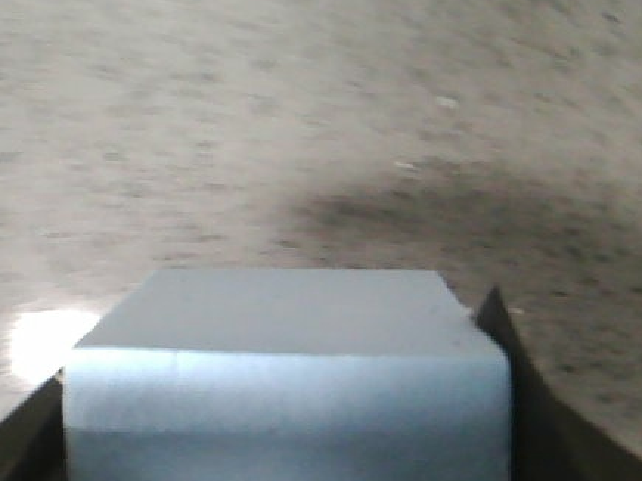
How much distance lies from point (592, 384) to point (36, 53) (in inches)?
7.11

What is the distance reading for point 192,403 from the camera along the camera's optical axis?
0.089 metres

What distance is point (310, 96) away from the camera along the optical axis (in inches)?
7.96

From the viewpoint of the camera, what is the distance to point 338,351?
91mm

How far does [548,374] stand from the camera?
20.3cm

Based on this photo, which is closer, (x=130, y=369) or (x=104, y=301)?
(x=130, y=369)

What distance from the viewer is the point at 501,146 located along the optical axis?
7.88 inches

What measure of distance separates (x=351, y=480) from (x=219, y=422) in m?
0.018

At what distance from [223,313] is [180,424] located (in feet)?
0.073

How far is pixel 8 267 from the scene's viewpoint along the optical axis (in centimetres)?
21.0

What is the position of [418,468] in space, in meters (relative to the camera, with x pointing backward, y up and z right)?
(-0.091, -0.028, 0.012)

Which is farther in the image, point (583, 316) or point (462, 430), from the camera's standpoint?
point (583, 316)

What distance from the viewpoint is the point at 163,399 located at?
0.089 m

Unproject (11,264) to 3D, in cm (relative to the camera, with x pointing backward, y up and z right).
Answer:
(-21.0, -0.7, -9.1)

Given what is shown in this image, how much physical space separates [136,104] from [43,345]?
0.076 m

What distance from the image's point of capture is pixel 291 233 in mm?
205

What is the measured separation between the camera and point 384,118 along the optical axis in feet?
0.661

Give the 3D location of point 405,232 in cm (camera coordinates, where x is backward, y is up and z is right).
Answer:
(-20.3, 0.2, 2.3)

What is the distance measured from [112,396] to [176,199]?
121mm

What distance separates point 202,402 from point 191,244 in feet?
0.398
